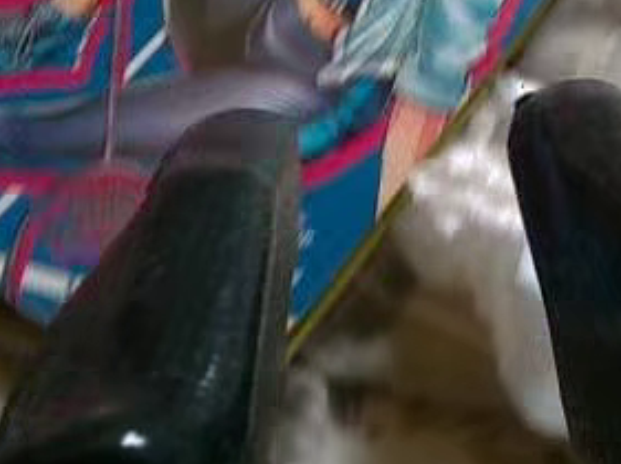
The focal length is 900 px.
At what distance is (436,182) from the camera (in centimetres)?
19.5

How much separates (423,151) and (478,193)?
0.71 inches

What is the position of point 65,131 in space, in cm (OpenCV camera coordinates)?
(-5.8, -2.4, 21.4)

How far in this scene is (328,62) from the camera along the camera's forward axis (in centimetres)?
21.6

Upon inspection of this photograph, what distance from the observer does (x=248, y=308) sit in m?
0.064

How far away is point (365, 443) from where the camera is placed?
7.99 inches

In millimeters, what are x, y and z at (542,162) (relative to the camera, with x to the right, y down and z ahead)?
(25, -7, 93)

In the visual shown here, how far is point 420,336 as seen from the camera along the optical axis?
197 mm

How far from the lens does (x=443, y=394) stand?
196 millimetres

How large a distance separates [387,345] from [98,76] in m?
0.096

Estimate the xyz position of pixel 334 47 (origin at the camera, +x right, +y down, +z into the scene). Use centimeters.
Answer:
(0.6, -4.6, 21.7)

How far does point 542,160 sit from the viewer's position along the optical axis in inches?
3.64

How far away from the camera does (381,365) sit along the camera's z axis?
20.1cm

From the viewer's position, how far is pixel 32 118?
21.6 centimetres
